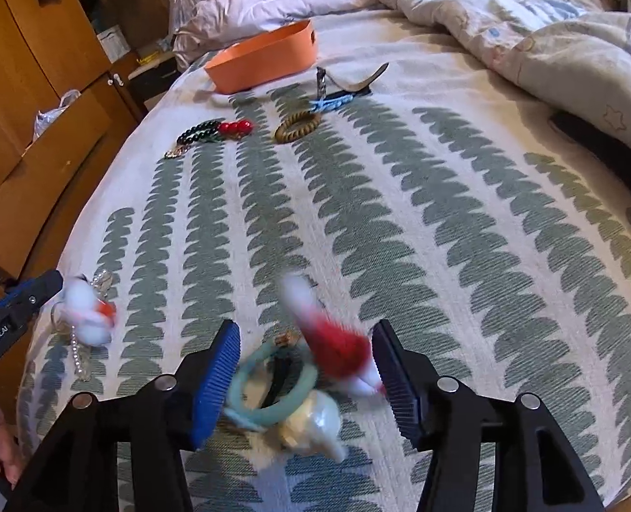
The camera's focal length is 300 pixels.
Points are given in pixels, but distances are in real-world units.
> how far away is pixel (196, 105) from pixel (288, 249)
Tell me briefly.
About 41.8 cm, straight-line.
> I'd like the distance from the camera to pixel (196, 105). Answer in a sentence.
I'd estimate 46.6 cm.
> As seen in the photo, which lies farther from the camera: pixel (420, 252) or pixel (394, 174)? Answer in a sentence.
Pixel (394, 174) is further.
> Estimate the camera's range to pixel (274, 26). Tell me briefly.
71.0 cm from the camera.
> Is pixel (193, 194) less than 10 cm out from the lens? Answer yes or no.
no
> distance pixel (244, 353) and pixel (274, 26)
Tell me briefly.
93.1 cm
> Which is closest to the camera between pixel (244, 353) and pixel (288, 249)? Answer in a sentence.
Pixel (244, 353) is closer.
